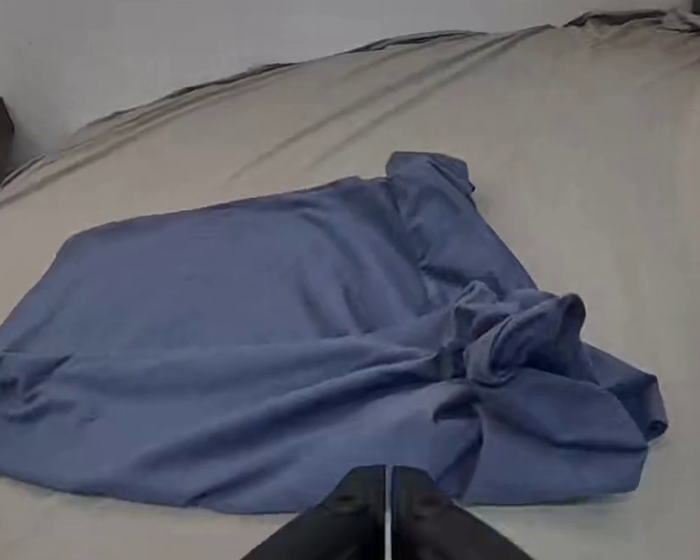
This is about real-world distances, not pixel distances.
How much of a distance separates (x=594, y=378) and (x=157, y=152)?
0.892 m

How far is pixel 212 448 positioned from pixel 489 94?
0.645 m

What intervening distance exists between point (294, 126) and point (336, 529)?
2.498 feet

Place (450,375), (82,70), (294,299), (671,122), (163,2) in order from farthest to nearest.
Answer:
1. (82,70)
2. (163,2)
3. (671,122)
4. (294,299)
5. (450,375)

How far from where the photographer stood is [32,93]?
142.7cm

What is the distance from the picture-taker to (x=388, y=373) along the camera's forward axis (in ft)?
0.938

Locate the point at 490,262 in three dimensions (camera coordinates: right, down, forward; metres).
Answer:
(0.096, -0.012, 0.321)

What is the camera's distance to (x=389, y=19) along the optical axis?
1.163 m

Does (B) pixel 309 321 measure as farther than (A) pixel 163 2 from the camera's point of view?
No

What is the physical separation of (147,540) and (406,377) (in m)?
0.189

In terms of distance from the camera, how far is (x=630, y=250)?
339mm

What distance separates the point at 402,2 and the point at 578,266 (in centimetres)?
106.6

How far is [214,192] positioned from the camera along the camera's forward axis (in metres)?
0.641

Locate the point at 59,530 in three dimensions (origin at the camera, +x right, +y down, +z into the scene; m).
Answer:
(-0.199, 0.168, 0.262)

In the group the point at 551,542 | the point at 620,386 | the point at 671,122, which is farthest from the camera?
the point at 671,122

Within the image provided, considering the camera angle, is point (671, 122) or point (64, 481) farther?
point (671, 122)

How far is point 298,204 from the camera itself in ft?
1.725

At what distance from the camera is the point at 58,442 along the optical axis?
31.5 cm

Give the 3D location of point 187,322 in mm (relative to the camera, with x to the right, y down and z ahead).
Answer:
(-144, 37, 411)

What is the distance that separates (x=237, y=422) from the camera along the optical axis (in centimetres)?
28.5

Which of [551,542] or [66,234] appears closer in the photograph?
[551,542]

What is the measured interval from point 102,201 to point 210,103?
465 millimetres

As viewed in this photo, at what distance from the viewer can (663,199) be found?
0.376 metres
